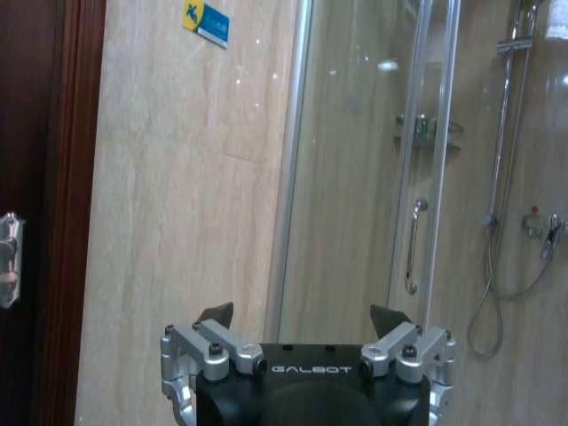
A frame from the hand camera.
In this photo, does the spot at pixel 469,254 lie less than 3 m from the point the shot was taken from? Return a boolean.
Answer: True
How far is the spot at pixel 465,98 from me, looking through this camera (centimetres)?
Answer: 135.8 cm.
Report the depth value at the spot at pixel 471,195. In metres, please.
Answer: 1.302 m.
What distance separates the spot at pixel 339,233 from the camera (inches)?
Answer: 29.8 in.
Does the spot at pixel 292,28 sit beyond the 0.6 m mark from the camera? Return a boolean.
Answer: True
